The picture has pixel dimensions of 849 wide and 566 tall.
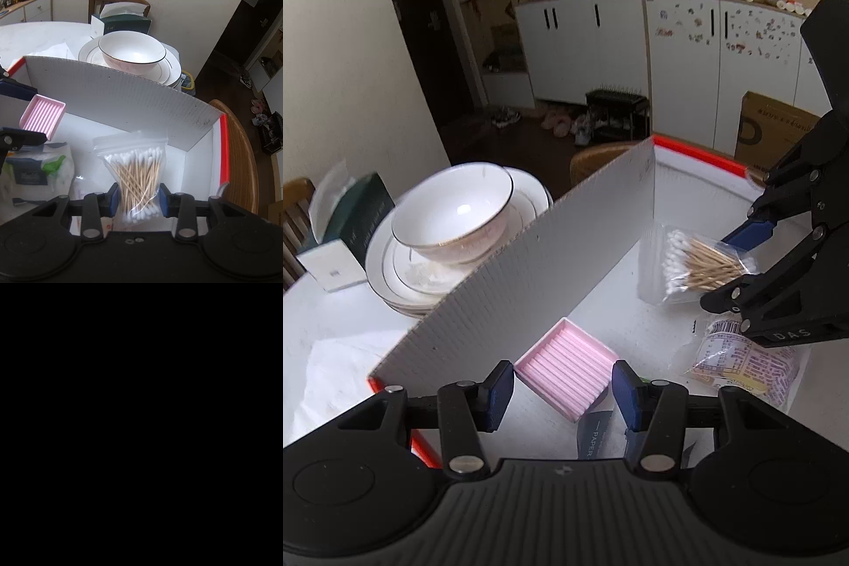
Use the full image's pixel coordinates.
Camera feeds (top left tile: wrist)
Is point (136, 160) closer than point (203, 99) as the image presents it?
Yes

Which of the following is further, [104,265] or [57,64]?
[57,64]

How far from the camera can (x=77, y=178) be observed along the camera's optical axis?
20.2 centimetres

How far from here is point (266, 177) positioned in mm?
1280

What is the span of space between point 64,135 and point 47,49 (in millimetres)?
284

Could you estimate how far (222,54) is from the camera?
2.26 meters

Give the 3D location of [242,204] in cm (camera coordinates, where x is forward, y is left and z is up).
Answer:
(23.3, -18.1, -11.1)

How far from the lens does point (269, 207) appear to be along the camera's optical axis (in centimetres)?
109.6

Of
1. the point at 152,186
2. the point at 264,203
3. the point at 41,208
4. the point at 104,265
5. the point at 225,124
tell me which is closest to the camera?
the point at 104,265

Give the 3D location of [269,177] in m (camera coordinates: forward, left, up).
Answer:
(1.288, -1.355, -0.361)

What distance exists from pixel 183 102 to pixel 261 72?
8.749 feet

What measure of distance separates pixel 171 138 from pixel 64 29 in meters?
0.49

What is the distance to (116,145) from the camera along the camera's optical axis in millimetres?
140

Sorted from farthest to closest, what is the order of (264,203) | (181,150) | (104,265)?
1. (264,203)
2. (181,150)
3. (104,265)

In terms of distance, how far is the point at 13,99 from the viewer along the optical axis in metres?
0.17

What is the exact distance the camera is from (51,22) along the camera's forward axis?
41.8 centimetres

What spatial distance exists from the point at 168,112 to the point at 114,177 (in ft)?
0.37

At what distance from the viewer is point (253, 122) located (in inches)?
62.07

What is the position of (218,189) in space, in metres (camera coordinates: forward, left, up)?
(0.137, -0.073, -0.045)

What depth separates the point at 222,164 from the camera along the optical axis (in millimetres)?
147

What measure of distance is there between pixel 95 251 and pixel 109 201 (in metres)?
0.05

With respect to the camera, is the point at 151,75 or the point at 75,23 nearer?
the point at 151,75

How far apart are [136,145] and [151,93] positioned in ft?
0.25
